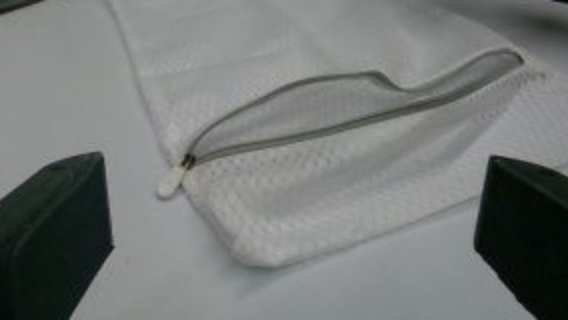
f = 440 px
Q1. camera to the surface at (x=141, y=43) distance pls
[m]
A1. 0.364 meters.

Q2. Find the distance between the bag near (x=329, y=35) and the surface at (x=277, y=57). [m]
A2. 0.059 meters.

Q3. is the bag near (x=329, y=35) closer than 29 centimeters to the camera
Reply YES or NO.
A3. NO.

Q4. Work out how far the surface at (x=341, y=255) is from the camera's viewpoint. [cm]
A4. 21.1 centimeters.

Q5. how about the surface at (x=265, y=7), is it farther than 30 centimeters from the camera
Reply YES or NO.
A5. YES.

